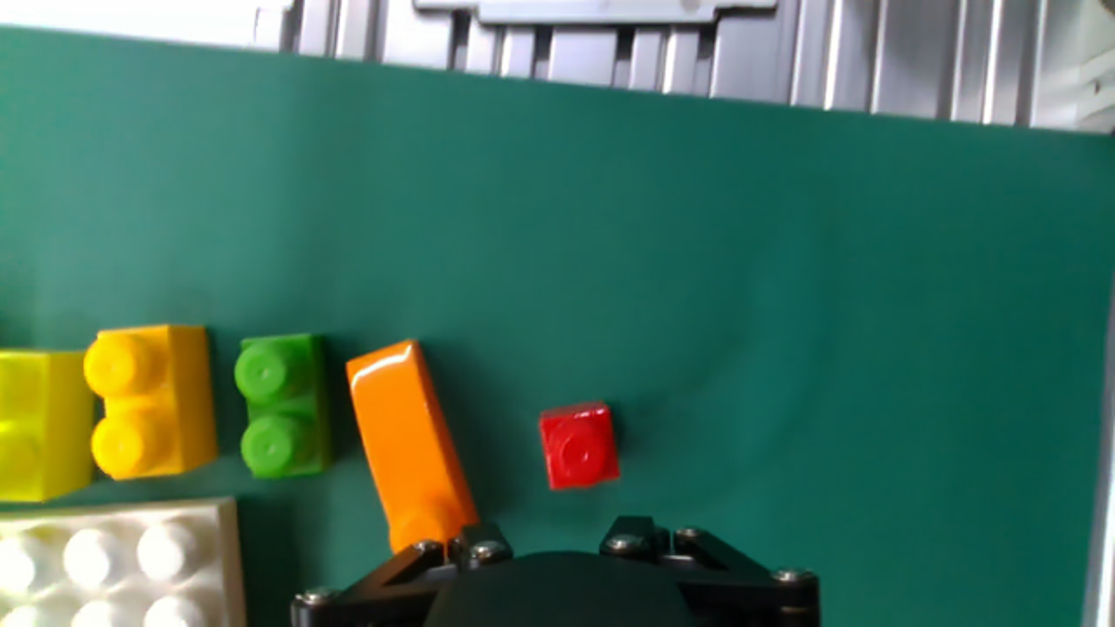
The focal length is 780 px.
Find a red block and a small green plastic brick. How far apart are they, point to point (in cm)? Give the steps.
Red block: pixel (579, 438), depth ~ 33.6 cm
Small green plastic brick: pixel (281, 364), depth ~ 33.9 cm
Offset in the image plane ~ 13.2 cm
Depth offset = 33.9 - 33.6 = 0.3 cm
Straight-line distance = sqrt(offset in the image plane**2 + depth offset**2) = sqrt(13.2**2 + 0.3**2) = 13.2 cm
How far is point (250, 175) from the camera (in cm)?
37.6
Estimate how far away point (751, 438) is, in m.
0.382
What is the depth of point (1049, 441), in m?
0.385
